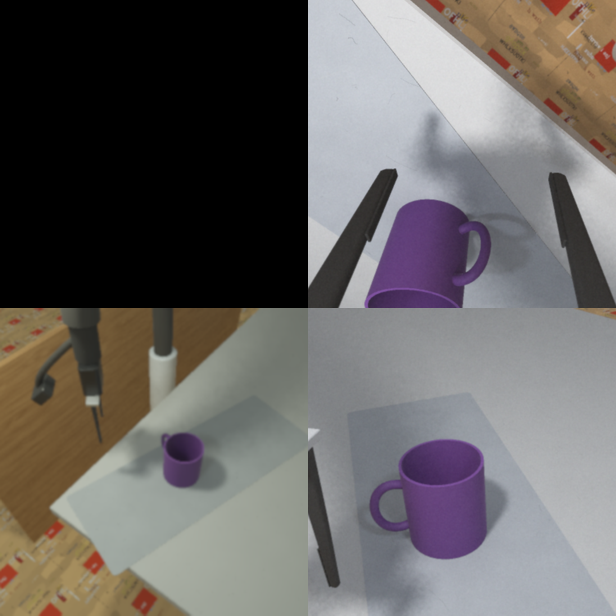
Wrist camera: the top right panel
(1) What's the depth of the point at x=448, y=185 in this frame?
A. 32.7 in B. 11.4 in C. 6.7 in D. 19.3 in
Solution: B
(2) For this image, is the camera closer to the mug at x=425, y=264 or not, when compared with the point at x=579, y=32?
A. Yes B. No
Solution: A
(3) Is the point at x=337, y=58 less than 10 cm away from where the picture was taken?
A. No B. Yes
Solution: A
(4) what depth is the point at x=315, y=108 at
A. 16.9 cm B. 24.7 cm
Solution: B
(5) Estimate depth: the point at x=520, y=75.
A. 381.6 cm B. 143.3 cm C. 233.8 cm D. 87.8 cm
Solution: D
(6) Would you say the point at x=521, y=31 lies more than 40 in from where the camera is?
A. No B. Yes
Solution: A
